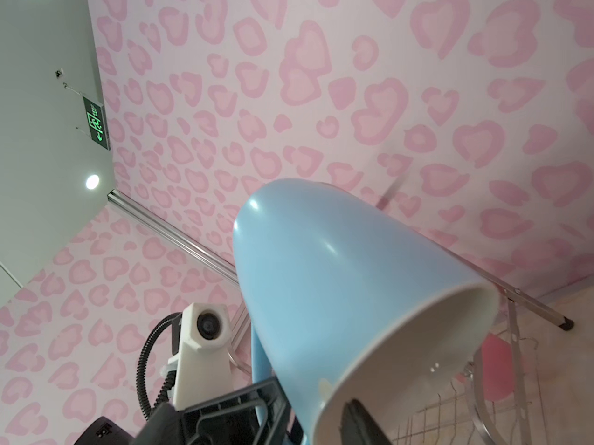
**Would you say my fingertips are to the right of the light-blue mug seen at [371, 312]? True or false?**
False

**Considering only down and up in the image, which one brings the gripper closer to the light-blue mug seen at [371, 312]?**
Up

